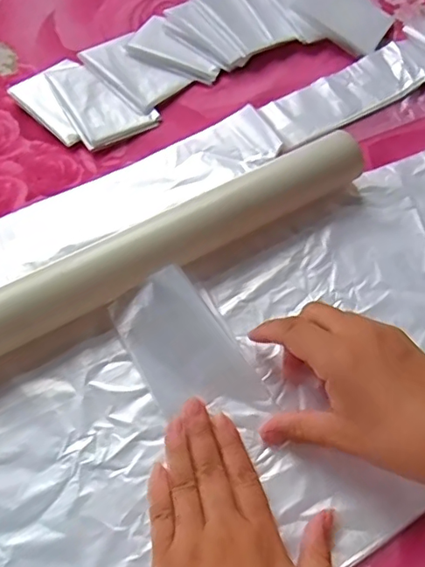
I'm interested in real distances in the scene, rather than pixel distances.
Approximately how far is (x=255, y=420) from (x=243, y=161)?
198 mm

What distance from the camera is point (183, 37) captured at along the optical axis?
459 mm

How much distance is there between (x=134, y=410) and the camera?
333 millimetres

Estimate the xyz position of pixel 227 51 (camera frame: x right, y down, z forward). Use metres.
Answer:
(0.013, -0.202, 0.454)

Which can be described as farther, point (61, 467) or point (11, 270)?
point (11, 270)

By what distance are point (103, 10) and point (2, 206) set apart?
22.9 centimetres

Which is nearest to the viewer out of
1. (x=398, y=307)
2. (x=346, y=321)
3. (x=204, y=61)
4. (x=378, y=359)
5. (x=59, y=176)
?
(x=378, y=359)

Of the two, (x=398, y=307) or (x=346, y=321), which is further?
(x=398, y=307)

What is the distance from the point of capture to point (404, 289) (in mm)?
368

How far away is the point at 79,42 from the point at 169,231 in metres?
0.240

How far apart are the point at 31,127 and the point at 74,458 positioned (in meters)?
0.264

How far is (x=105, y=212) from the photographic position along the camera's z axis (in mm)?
392

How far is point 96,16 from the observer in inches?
19.37

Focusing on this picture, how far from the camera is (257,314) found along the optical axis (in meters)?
0.359

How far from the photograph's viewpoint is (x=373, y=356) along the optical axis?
0.903 feet

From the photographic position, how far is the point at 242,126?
416 mm

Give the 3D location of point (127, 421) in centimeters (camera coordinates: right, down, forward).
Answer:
(-5.2, 8.4, 33.0)

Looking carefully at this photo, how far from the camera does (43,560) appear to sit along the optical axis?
297mm

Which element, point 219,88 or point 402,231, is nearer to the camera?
point 402,231

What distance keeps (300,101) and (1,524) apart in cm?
36.9

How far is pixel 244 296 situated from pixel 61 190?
16.5 cm

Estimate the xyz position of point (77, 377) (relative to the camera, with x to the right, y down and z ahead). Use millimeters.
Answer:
(-85, 59, 340)

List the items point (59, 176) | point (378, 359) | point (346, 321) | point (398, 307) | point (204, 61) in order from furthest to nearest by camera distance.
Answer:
point (204, 61) > point (59, 176) > point (398, 307) > point (346, 321) > point (378, 359)
